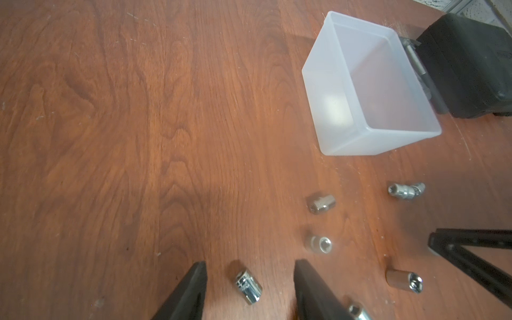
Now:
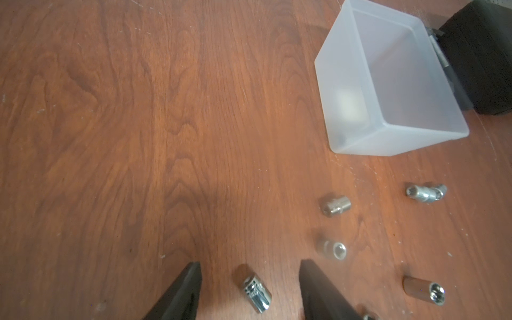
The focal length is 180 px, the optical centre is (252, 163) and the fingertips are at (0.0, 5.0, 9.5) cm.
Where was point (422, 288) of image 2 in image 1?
[403, 279]
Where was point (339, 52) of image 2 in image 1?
[323, 61]
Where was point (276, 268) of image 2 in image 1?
[267, 263]
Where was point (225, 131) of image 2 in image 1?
[217, 135]
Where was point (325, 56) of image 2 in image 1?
[311, 65]
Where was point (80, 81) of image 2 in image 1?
[78, 89]
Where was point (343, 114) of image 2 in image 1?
[330, 119]
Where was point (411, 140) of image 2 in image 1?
[391, 141]
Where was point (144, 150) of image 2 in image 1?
[139, 153]
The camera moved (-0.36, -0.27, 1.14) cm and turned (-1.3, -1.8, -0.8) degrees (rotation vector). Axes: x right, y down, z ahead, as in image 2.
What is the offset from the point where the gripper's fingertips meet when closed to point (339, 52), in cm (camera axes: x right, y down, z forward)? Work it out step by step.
Match in image 1: (323, 61)
Lens distortion: small
Corrected for the turn = (323, 61) rotated by (1.3, 1.8, 0.8) degrees = (332, 55)
Shift in x = 332 - 339 = -7 px, too small to triangulate
Estimated depth ~ 19.4 cm
Right of the camera ~ 9.4 cm
Down from the camera ~ -11.3 cm
From the fingertips = (right, down, depth) - fingertips = (9.4, -11.3, 19.4) - (0.0, 5.0, 9.5) = (9.4, -16.3, 9.9) cm
Is that point where the fingertips would close? no
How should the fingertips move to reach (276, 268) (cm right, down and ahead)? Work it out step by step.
Match in image 1: (267, 263)
Lens distortion: small
Corrected for the turn = (267, 263) rotated by (1.3, 1.8, 0.8) degrees = (271, 258)
Shift in y = 258 - 268 = -10 px
Pixels from centre = 258 - 163 = 95 px
Depth = (focal length * move down - pixels from centre * move ahead) / shift = (180 * (-0.27) - 95 * 1.14) / (-10) = (-48.6 - 108.3) / (-10) = -156.9 / (-10) = 15.7 cm
Right of the camera ~ 2.1 cm
Down from the camera ~ 8.6 cm
From the fingertips = (right, down, depth) - fingertips = (2.1, 8.6, 15.7) - (0.0, 5.0, 9.5) = (2.1, 3.6, 6.2) cm
Is that point where the fingertips would close? no
